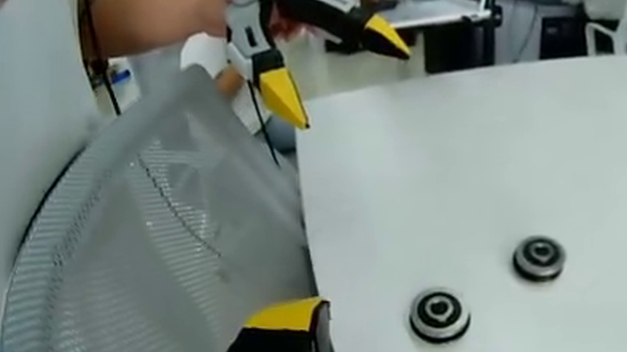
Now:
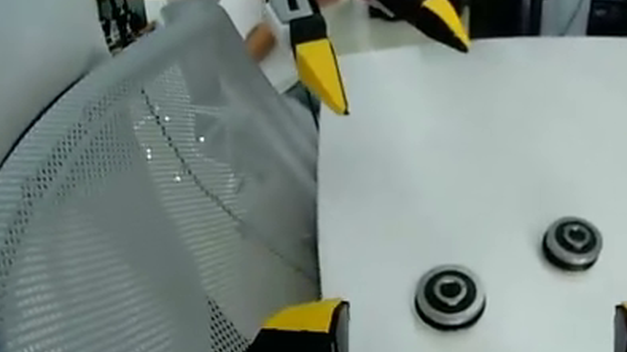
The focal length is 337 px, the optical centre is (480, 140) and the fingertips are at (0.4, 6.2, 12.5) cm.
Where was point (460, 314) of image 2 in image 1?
[449, 328]
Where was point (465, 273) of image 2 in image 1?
[450, 293]
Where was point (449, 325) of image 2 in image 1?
[441, 338]
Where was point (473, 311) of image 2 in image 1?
[460, 325]
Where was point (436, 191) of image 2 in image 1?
[413, 222]
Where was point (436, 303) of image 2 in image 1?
[428, 320]
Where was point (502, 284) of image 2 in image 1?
[481, 299]
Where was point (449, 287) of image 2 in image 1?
[438, 306]
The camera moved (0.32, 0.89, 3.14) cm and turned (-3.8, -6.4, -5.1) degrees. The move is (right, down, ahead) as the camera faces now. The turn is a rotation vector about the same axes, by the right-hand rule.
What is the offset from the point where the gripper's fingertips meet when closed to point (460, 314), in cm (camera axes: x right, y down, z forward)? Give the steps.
Match in image 1: (449, 328)
Lens distortion: too large to triangulate
Depth by eye ≈ 17.4 cm
Right of the camera ≈ -1.2 cm
Down from the camera ≈ 9.9 cm
Offset = (right, down, depth) − fingertips = (-1.2, 9.9, 17.4) − (0.4, 6.2, 12.5) = (-1.6, 3.7, 4.9) cm
If I closed now, would that point be between the fingertips? no
